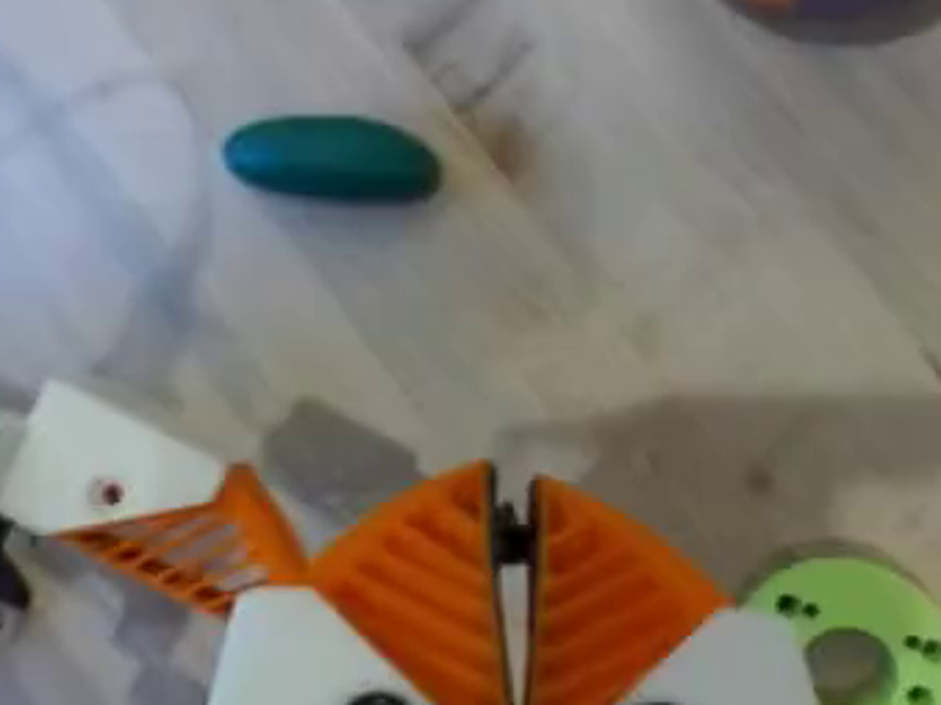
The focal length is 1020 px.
What is the longest measurement of the teal vegetable in mm? No need to be exact. -> about 88 millimeters
Am I right that the teal vegetable is wider than 20 millimeters? -> yes
Could you tell me how far apart the teal vegetable at (340, 159) and the green disc at (870, 625) really are in mm? No need to be exact. -> about 282 millimeters
